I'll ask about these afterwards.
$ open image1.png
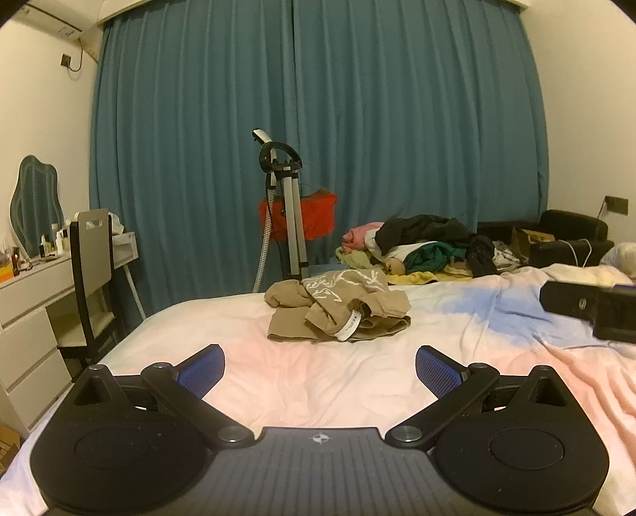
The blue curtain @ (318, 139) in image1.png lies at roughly 1.48 metres from the camera.
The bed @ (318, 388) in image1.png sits 0.38 metres from the camera.
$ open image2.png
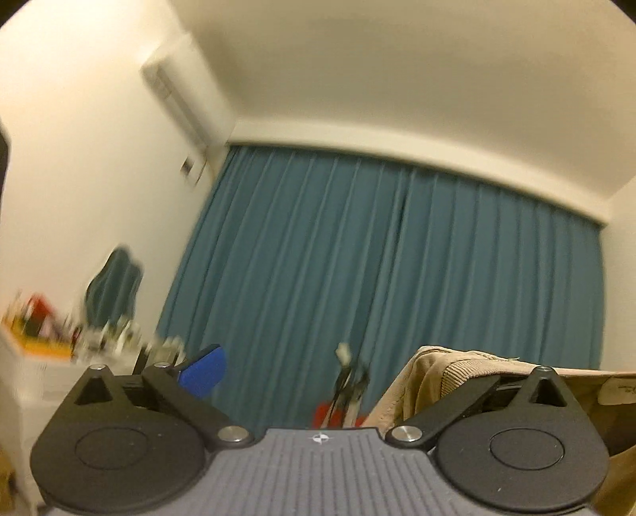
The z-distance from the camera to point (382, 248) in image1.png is 1.29 metres.
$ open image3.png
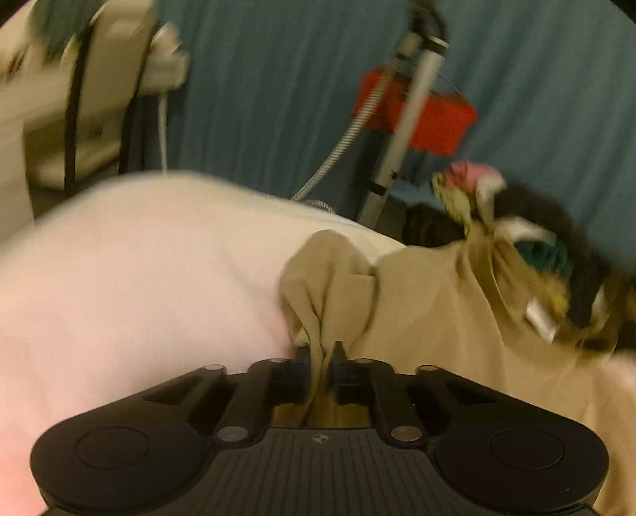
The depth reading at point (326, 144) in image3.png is 1.15 metres.
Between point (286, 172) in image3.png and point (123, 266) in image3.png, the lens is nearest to point (123, 266) in image3.png.
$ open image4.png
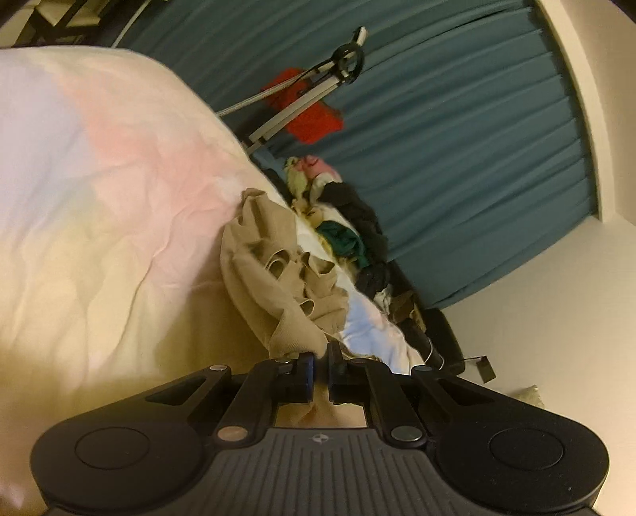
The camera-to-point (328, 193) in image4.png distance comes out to 1.24 metres.
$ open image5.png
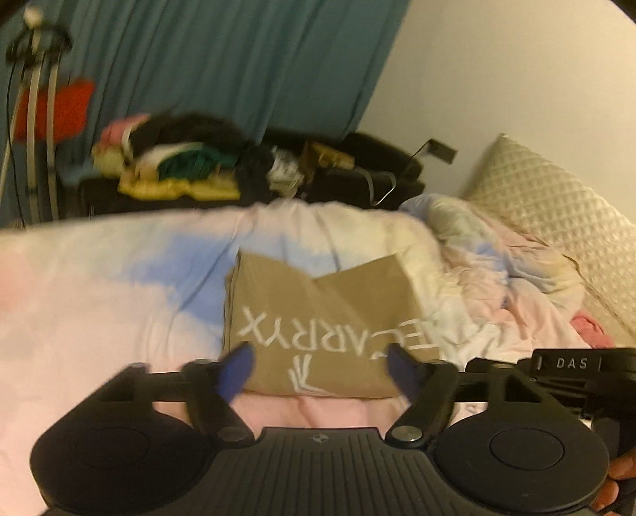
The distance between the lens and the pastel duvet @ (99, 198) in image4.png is 0.21 metres.
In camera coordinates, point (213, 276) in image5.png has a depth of 0.40 metres.
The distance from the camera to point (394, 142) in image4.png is 1.45 metres.
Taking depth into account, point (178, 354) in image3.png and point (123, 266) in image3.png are 0.07 metres apart.
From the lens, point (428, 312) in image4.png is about 2.03 metres away.
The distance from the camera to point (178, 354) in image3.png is 0.13 metres.
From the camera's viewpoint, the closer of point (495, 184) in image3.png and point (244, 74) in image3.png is point (495, 184) in image3.png.
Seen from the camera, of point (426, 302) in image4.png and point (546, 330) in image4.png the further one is point (426, 302) in image4.png.
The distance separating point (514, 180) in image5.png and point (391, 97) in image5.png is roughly 0.97 metres.
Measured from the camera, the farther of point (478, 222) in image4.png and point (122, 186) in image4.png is point (478, 222) in image4.png.
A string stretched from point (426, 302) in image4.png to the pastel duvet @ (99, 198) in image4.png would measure 2.16 metres.
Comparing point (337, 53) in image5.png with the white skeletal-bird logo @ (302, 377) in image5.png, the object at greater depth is point (337, 53) in image5.png.
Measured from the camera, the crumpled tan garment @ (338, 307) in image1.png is 0.49 metres away.
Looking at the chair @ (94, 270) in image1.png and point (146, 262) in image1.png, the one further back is point (146, 262) in image1.png.
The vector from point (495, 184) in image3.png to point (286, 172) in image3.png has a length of 0.86 metres.
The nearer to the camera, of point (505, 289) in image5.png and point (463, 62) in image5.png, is point (505, 289) in image5.png.
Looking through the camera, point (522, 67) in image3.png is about 0.74 metres away.
